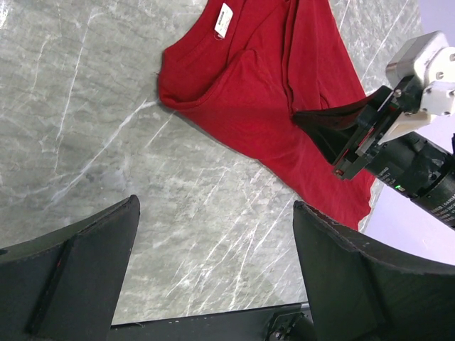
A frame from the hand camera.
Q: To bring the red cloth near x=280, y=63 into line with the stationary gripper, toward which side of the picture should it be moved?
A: Left
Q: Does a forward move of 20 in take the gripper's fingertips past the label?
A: Yes
